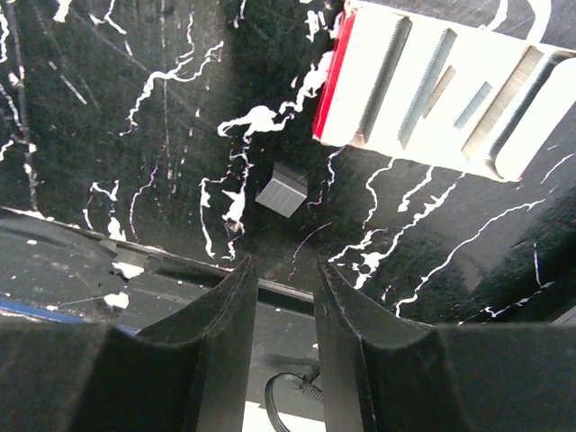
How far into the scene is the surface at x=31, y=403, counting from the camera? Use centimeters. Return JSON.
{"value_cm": 3.0}
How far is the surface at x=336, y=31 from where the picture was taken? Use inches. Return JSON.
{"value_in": 3.9}
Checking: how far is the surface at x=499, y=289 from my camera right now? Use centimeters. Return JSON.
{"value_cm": 16.8}
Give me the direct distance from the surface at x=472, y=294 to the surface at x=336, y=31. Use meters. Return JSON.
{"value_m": 0.139}
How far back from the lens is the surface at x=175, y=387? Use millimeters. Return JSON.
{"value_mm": 53}
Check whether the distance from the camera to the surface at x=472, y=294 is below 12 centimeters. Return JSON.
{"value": false}
